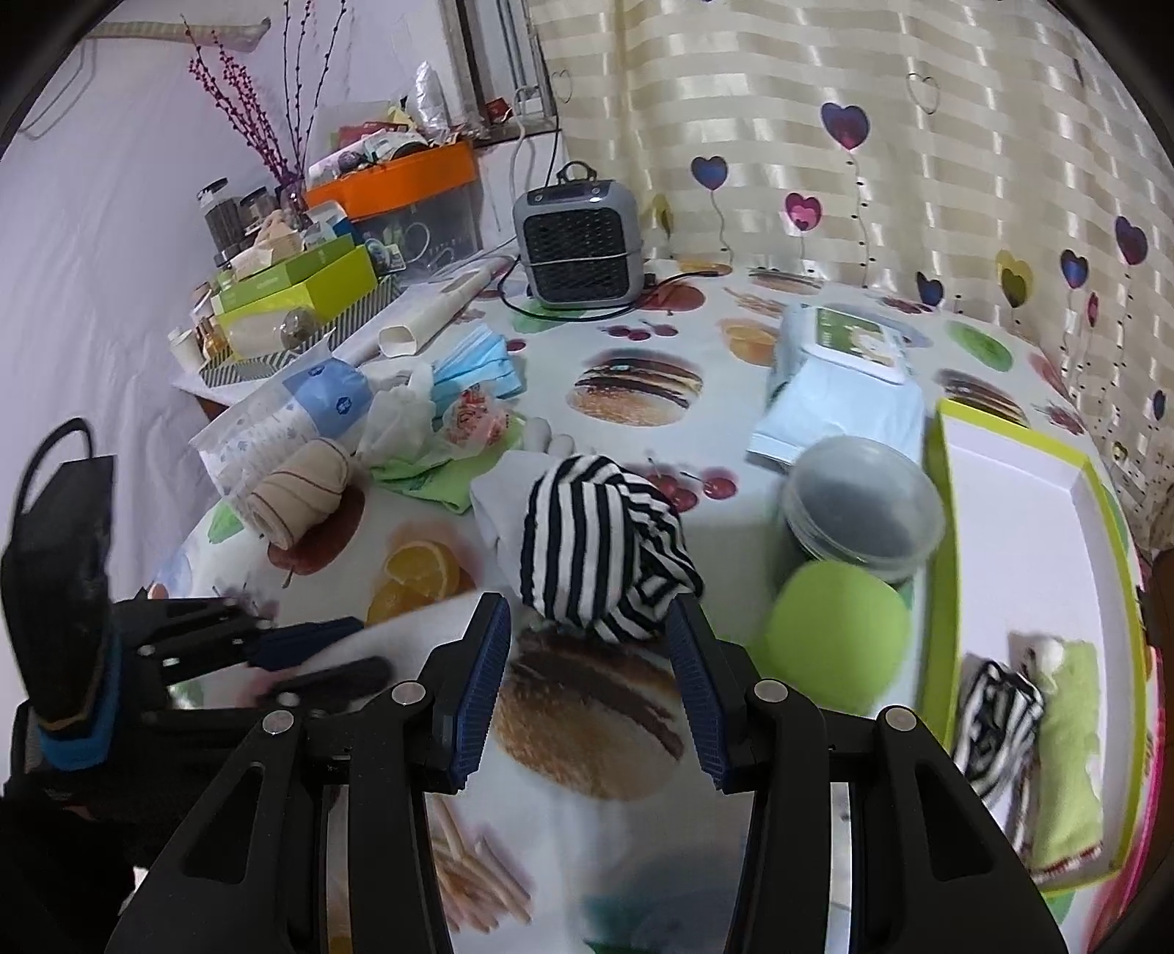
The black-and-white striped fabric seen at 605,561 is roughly 3.2 inches across.
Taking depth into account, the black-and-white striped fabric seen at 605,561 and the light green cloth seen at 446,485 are 5.1 inches apart.
